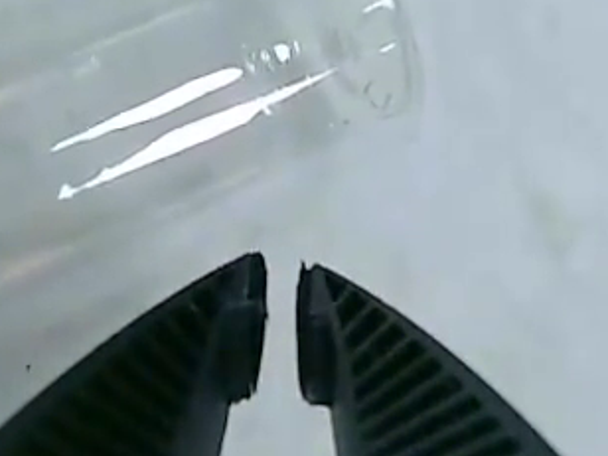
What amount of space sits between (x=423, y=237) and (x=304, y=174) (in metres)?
0.03

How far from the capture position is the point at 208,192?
17.6 centimetres

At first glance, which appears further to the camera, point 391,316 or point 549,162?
point 549,162

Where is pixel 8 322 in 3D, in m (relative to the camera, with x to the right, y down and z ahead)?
(-0.053, 0.017, 0.162)

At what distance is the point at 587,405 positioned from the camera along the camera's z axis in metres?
0.18

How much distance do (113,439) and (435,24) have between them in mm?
131

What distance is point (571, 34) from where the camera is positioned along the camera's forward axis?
0.21 m

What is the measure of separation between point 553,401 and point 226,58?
0.10m

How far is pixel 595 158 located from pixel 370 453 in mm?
124

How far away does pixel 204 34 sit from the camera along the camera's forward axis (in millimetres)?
184

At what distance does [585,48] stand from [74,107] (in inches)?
4.65

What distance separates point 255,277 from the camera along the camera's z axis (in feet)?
0.45

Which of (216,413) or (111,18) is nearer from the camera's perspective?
(216,413)

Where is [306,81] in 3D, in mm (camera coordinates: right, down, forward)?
(1, -31, 187)

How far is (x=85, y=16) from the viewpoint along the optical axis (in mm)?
179

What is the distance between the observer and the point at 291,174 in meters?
0.18

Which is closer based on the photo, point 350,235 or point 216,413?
point 216,413

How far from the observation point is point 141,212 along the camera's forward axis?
17.2 centimetres

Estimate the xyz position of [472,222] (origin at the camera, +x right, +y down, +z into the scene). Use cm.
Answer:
(3.6, -0.1, 18.9)

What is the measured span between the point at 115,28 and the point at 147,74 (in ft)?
0.04

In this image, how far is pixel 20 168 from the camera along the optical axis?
6.63 inches
